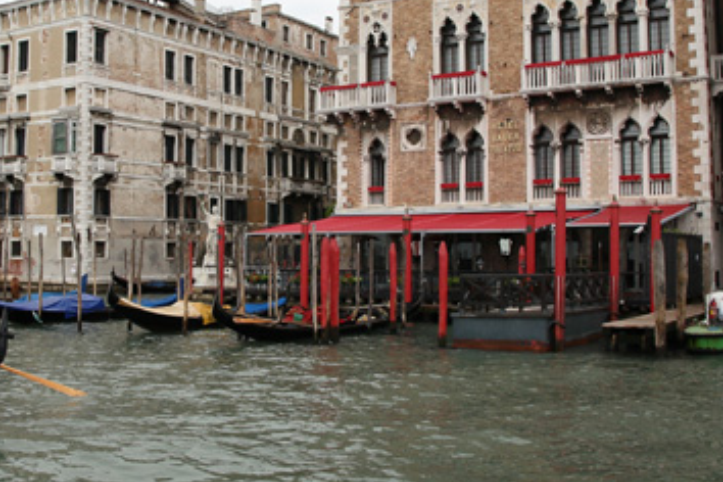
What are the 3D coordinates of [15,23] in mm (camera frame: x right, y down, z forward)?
(-11083, -6983, 29568)

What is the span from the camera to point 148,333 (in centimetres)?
1912

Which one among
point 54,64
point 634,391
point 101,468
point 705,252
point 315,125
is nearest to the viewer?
point 101,468

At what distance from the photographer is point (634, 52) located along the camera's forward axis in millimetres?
19998

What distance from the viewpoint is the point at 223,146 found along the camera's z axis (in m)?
32.7

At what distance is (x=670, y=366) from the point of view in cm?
1356

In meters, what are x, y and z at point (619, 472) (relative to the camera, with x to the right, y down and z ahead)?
(1.87, 1.69, 7.37)

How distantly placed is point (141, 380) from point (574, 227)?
986 cm

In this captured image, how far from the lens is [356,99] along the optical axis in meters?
22.3

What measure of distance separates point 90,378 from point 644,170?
1237 cm

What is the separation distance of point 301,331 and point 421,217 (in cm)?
547

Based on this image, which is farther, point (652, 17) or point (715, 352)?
point (652, 17)

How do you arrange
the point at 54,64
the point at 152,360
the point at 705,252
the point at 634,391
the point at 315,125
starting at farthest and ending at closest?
the point at 315,125 → the point at 54,64 → the point at 705,252 → the point at 152,360 → the point at 634,391

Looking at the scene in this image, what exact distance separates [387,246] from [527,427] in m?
14.1

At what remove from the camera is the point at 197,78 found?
104 feet

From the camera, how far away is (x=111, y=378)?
12232mm

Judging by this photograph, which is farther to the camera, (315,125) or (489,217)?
(315,125)

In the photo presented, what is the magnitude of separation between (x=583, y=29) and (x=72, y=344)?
1217 centimetres

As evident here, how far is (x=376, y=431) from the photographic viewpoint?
8.80 metres

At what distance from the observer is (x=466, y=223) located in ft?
66.6

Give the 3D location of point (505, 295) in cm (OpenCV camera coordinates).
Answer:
(233, 88, 1620)

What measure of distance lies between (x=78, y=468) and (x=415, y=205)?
1543cm

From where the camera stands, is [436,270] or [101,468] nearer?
[101,468]
